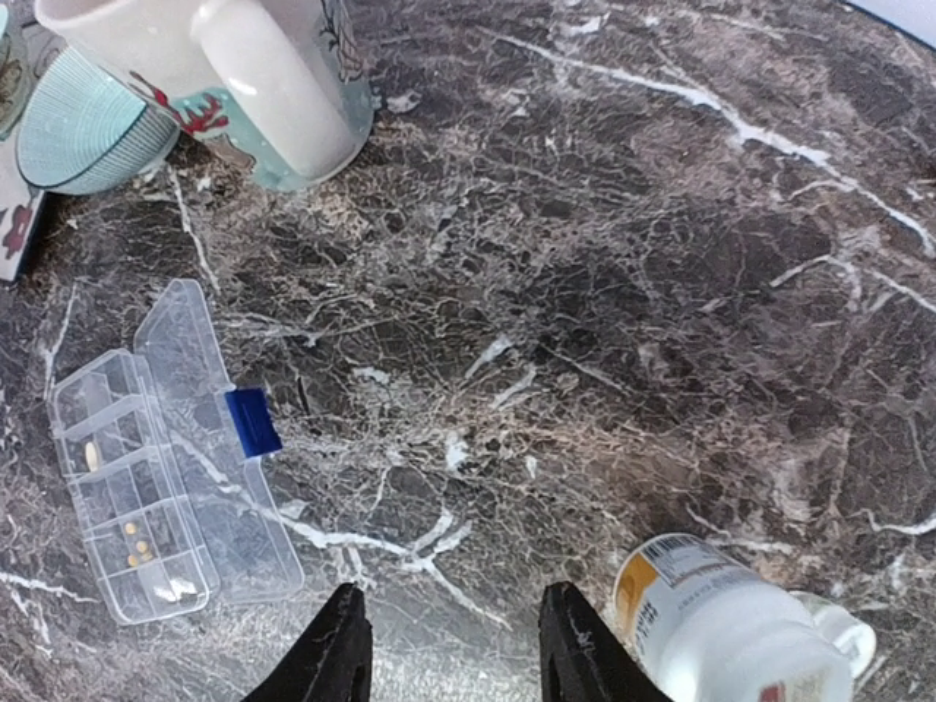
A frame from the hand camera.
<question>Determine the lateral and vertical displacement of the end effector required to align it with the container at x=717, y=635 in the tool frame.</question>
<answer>0.067 m to the right; 0.023 m down</answer>
